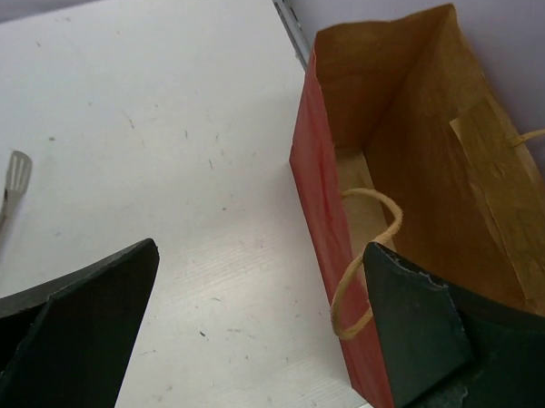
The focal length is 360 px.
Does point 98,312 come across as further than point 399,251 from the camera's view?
No

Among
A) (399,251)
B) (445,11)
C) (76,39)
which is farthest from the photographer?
(76,39)

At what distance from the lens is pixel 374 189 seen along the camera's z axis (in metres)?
0.50

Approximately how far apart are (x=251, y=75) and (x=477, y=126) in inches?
14.46

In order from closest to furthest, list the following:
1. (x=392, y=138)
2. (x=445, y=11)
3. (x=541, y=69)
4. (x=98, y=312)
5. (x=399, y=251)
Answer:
(x=98, y=312)
(x=541, y=69)
(x=445, y=11)
(x=392, y=138)
(x=399, y=251)

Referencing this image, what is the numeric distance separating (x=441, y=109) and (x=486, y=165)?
0.07 m

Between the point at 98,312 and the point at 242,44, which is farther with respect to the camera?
the point at 242,44

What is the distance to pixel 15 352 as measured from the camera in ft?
0.23

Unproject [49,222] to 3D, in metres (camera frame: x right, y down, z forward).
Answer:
(-0.300, 0.025, 0.475)

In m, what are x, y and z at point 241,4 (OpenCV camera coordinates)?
(-0.052, -0.331, 0.593)

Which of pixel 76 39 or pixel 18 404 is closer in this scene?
pixel 18 404

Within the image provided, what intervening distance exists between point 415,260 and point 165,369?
33.5 cm

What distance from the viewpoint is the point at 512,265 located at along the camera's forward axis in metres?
0.27

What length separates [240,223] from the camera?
492mm

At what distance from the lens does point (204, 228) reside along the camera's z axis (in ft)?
1.60

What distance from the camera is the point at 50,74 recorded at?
53.4 centimetres

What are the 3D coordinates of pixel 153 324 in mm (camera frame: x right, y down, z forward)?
(-152, 154, 449)

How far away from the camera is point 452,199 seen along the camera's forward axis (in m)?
0.33

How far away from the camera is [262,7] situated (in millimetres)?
594

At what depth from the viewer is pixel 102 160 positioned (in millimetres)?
504

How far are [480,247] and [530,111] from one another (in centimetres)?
11.6

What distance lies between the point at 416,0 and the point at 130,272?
38.0cm

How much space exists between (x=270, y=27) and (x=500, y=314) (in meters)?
0.60
